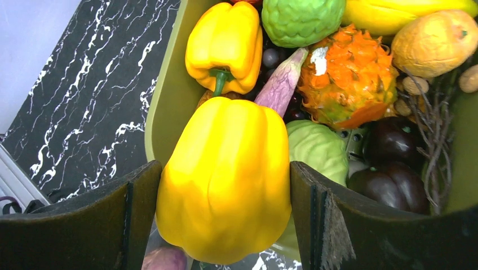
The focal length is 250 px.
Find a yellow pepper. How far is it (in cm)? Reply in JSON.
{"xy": [224, 41], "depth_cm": 21.4}
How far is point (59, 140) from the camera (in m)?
0.478
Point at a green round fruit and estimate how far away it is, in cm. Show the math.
Pixel: (299, 21)
Edge pixels: (262, 23), (339, 23)
Span in pixels = 339 - 262 = 77 px
Actual span ~ 6.7 cm
Distance = focal length * actual span / span in pixels = 250 * 6.7 / 77 = 21.8 cm
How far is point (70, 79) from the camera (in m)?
0.483
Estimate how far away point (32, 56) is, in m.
0.500
